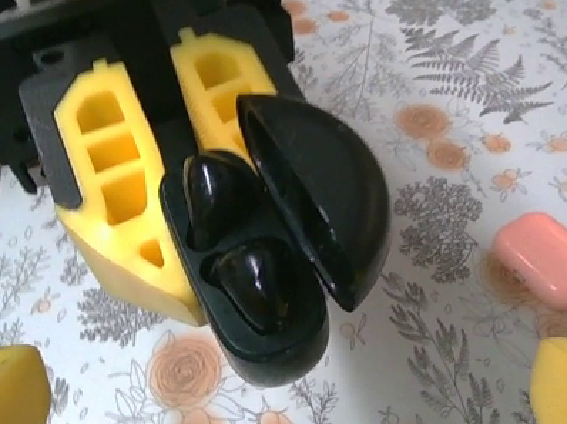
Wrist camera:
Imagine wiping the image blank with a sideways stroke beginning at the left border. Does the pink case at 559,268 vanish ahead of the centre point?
no
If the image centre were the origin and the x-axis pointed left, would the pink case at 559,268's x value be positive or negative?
negative
